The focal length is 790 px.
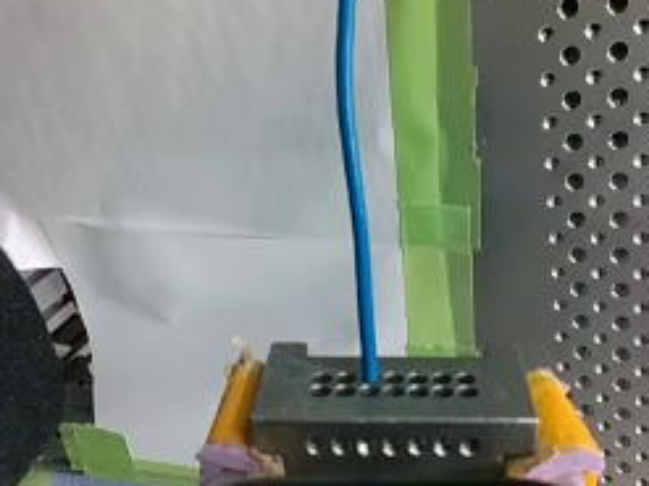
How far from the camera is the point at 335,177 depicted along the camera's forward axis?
42.4cm

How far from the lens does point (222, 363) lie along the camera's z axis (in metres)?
0.534

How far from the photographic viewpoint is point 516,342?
0.429m

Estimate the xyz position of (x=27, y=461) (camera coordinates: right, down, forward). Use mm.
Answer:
(-221, 164, 606)

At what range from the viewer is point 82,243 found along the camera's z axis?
1.804 feet

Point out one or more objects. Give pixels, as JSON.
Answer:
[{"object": "blue cable", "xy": [353, 187]}, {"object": "dark grey connector", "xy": [392, 408]}]

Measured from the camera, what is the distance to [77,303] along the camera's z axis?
23.20 inches

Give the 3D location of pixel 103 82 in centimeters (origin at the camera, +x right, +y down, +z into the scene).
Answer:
(-12.4, -9.1, 46.6)

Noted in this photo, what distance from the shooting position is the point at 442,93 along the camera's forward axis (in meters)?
0.376

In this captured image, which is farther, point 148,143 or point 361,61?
point 148,143

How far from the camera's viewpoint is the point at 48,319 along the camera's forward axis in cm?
60.3

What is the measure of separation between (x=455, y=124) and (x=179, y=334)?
0.258m

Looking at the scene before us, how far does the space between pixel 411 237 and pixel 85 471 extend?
37.8 centimetres

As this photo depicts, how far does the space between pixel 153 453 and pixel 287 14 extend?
362 mm

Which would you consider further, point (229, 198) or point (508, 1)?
point (229, 198)

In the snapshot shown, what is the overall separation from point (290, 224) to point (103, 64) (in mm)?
136

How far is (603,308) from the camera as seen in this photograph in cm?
40.1

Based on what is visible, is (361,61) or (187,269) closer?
(361,61)
